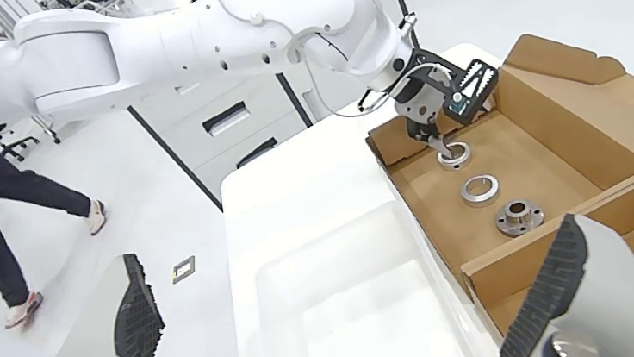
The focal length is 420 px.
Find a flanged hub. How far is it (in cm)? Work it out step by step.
Pixel: (516, 216)
Edge pixels: (497, 228), (538, 207)
Size in pixels = √((538 − 497)² + (228 − 207)²) = 46 px
Real size ≈ 5.6 cm
Depth = focal length × real size / size in pixels = 420 × 5.6 / 46 = 51.1 cm
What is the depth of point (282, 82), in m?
1.079
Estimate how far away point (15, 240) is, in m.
2.823
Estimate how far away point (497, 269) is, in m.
0.417
